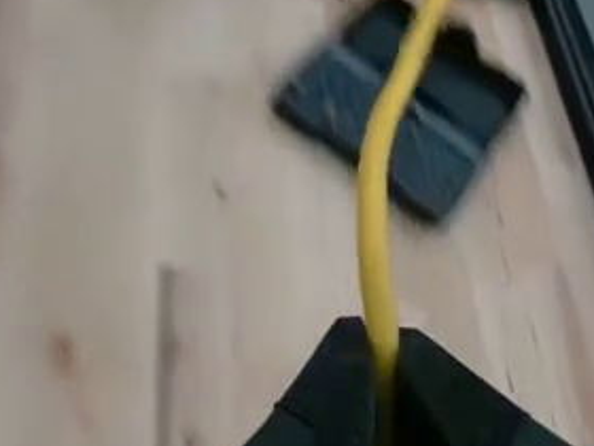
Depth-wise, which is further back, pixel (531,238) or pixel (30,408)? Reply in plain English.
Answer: It would be pixel (531,238).
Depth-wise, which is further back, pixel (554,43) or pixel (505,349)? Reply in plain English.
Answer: It would be pixel (554,43).
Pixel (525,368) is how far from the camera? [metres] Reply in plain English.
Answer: It's roughly 0.461 m from the lens.
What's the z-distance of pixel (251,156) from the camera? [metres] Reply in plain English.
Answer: 0.481 m, roughly.
